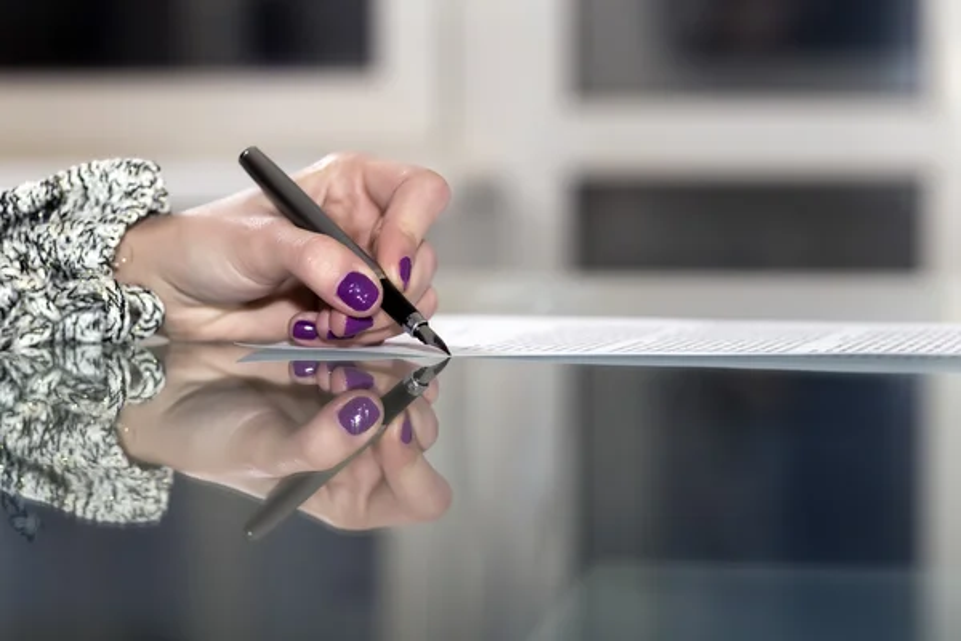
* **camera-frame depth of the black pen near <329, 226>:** 38.8 in
